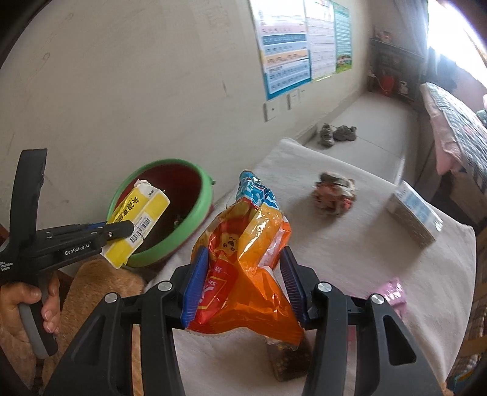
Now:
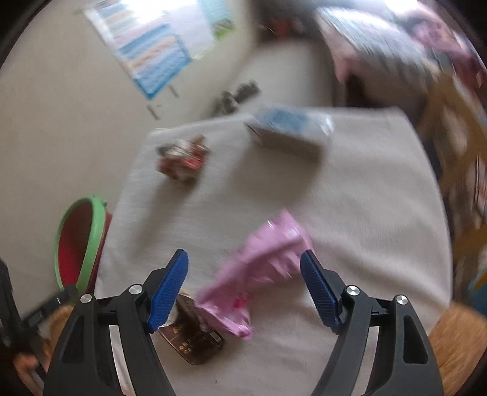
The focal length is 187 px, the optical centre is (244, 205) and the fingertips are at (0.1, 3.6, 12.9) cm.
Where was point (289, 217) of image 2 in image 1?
[399, 284]
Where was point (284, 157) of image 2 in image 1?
[403, 233]
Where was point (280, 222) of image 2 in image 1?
[395, 286]
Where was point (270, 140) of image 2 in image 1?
[401, 216]
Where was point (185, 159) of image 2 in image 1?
[347, 199]
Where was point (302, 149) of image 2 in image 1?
[419, 235]
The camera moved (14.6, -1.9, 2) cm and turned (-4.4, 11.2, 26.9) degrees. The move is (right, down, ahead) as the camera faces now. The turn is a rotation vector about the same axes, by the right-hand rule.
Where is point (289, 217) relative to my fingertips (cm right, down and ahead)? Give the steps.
In image 1: (399, 284)
Lens distortion: too large to triangulate
Estimated depth ≈ 19.5 cm
Right of the camera ≈ 4.9 cm
Down from the camera ≈ 1.3 cm
Offset = (right, down, depth) - fingertips = (4.9, 1.3, 19.5) - (0.1, 3.6, 12.9) = (4.8, -2.3, 6.6) cm
Between the fingers? no
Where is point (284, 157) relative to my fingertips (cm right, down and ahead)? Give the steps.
In image 1: (403, 233)
Lens distortion: too large to triangulate
Estimated depth ≈ 24.2 cm
Right of the camera ≈ 5.4 cm
Down from the camera ≈ -6.5 cm
Offset = (right, down, depth) - fingertips = (5.4, -6.5, 24.2) - (0.1, 3.6, 12.9) = (5.3, -10.1, 11.3) cm
Between the fingers? no
